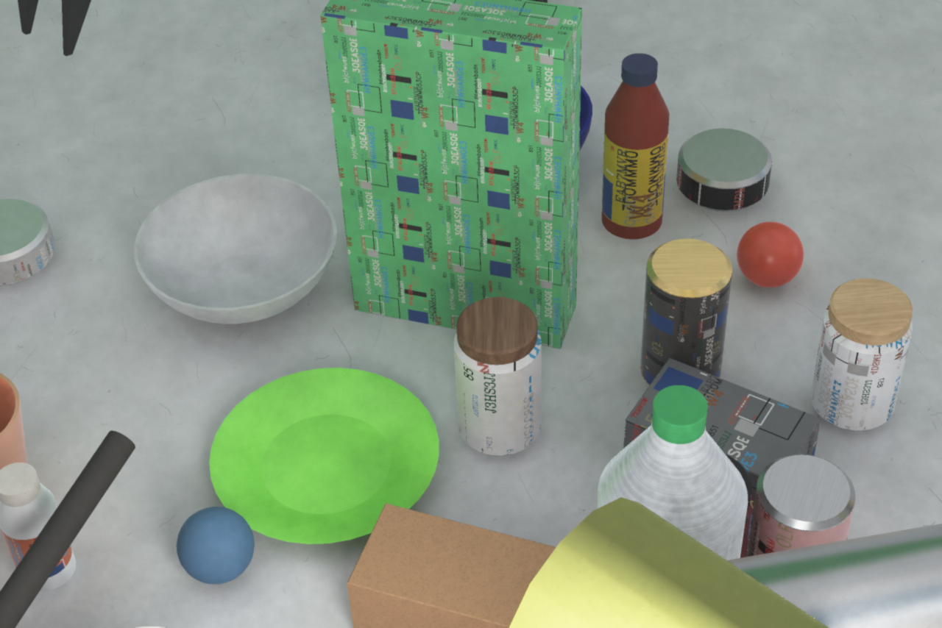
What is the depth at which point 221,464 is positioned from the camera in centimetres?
126.8

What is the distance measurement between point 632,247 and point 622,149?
4.04 inches

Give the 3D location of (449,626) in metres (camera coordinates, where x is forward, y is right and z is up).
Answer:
(1.120, -0.015, -0.215)

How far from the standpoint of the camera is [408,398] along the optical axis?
51.51 inches

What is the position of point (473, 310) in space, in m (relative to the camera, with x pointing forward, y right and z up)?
(1.231, 0.002, 0.003)

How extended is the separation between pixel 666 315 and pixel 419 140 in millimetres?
234

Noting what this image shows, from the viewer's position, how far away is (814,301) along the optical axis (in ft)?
4.58

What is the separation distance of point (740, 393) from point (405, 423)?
0.871 feet

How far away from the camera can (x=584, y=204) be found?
4.906 ft

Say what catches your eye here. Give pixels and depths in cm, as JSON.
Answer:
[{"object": "bottle", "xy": [635, 152], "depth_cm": 138.8}, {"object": "ball", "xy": [215, 545], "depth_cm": 116.8}]

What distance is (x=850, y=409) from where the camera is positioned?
1.27m

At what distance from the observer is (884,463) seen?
1.27 m

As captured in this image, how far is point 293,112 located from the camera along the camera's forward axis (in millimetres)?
1606

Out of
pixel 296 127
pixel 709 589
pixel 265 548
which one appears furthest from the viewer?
pixel 296 127

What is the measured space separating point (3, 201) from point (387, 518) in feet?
1.76

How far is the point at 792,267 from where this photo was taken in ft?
4.52

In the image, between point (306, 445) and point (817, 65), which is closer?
point (306, 445)
